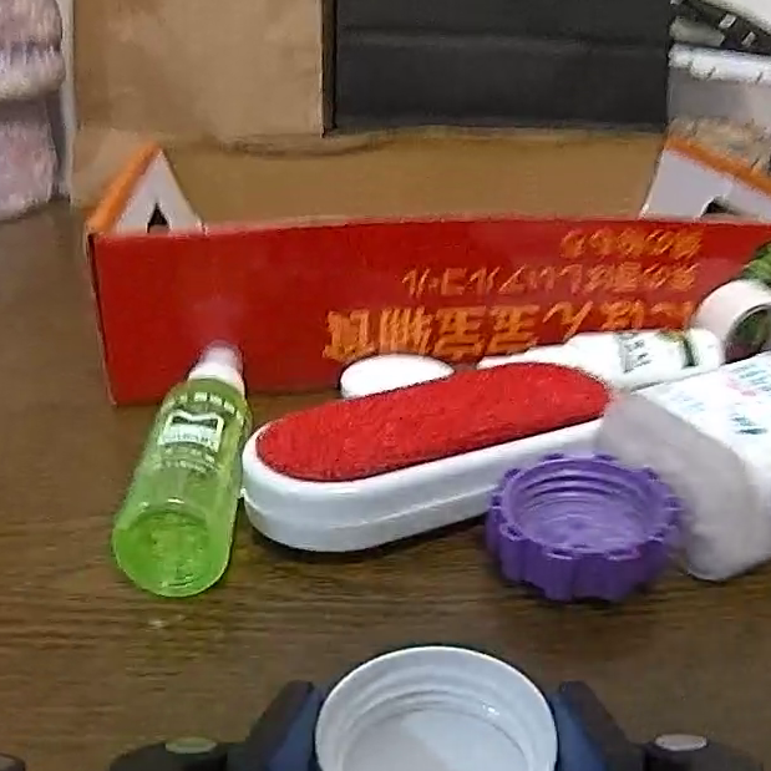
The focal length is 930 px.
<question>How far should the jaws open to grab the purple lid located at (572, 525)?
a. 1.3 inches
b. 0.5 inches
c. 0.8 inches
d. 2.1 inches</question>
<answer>d</answer>
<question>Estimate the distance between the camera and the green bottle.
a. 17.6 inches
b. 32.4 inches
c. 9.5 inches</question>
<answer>c</answer>
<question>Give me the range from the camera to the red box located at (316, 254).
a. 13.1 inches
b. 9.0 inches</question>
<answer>a</answer>
